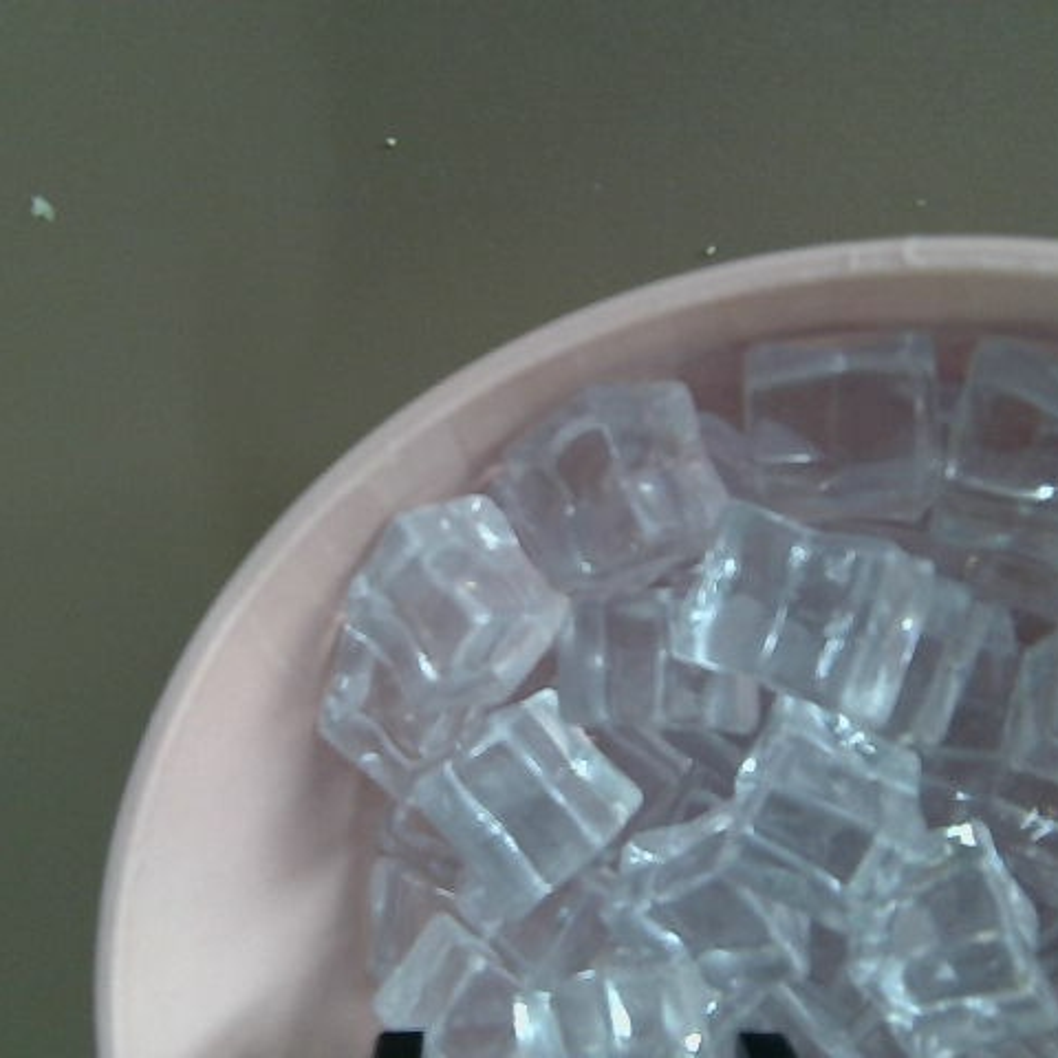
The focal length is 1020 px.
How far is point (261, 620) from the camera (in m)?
0.13
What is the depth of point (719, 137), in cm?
20.0
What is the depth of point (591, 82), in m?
0.20
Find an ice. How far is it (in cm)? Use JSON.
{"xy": [838, 408], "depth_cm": 13.3}
